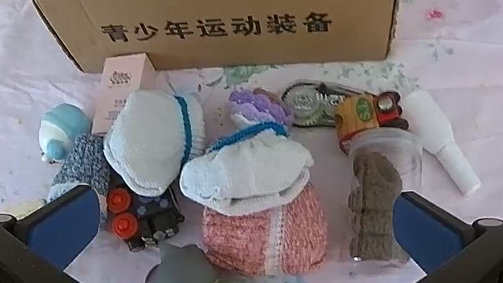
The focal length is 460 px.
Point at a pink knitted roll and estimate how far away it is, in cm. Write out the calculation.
Location: (279, 240)
Edge pixels: (205, 253), (327, 223)
Size in the image = √((327 - 205)² + (253 - 223)²) = 126 px
Actual size ≈ 8.4 cm
Depth = focal length · actual size / size in the image = 460 · 8.4 / 126 = 30.7 cm
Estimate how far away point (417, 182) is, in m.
0.288
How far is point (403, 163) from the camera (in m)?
0.287
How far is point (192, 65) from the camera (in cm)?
40.5
